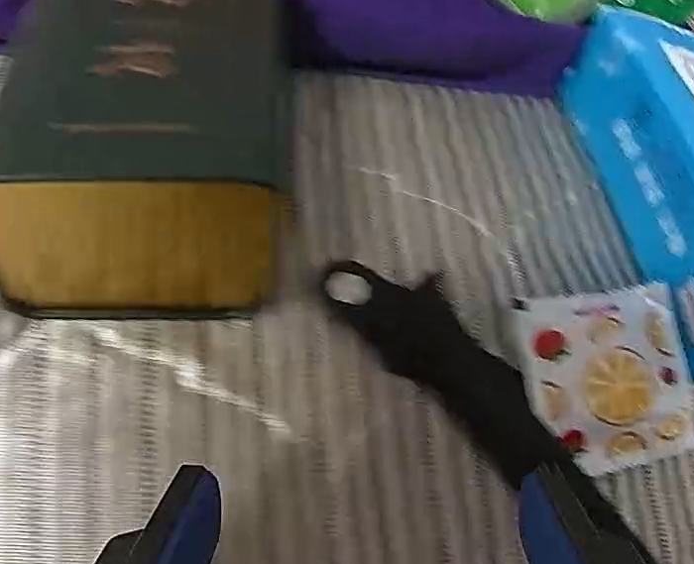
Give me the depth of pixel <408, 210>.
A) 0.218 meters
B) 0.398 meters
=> A
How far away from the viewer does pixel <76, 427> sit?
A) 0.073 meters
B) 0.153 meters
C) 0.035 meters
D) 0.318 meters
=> B
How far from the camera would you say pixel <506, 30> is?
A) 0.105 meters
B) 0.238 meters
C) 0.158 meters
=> B
